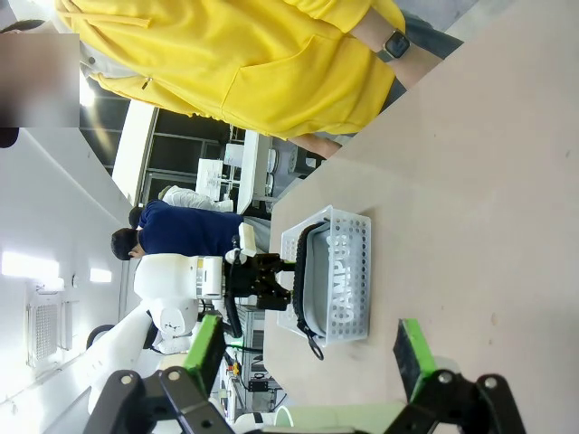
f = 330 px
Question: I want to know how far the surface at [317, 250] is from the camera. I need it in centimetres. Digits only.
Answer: 52.9

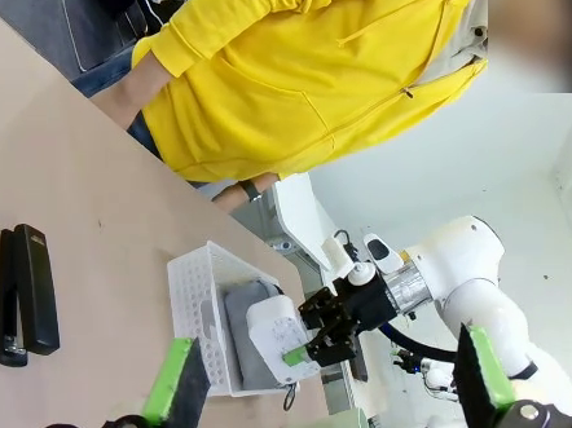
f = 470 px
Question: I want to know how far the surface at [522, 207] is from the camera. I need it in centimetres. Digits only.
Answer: 328.4

